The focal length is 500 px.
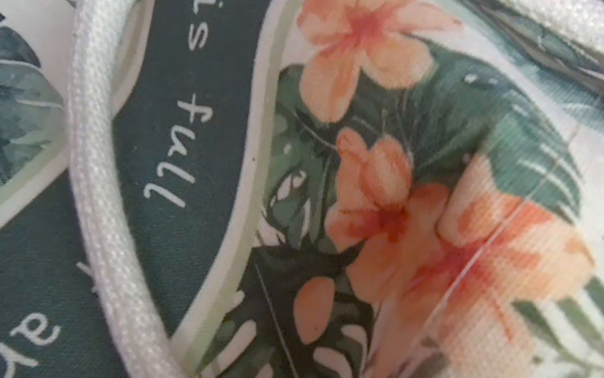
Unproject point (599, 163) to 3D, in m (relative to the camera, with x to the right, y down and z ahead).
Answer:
(0.057, -0.004, 0.092)

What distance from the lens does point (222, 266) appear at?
0.444 feet

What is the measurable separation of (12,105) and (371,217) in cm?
21.1

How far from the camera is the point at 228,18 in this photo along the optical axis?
0.157 m

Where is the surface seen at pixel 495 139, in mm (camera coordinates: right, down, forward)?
(36, -8, 92)

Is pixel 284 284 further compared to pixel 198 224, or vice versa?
pixel 198 224

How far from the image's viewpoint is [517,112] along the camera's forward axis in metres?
0.096

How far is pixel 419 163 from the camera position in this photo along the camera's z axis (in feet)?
0.329

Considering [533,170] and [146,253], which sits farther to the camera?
[146,253]

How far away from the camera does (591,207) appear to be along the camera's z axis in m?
0.084

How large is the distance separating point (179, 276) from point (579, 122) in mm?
104

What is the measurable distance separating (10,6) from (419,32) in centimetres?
27.1

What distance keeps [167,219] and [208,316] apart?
0.032 metres

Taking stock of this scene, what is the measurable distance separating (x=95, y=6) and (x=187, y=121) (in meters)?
0.051

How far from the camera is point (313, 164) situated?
125 mm

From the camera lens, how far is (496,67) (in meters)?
0.104

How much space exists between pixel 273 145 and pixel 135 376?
2.60 inches

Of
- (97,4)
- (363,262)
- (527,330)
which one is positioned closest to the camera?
(527,330)

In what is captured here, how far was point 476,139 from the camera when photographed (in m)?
0.094

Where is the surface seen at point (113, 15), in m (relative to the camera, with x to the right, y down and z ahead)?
(-0.060, -0.051, 0.177)

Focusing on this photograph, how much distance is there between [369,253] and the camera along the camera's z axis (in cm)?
10.4

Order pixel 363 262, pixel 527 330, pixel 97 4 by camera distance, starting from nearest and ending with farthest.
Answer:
pixel 527 330
pixel 363 262
pixel 97 4

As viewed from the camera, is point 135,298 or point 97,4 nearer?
point 135,298
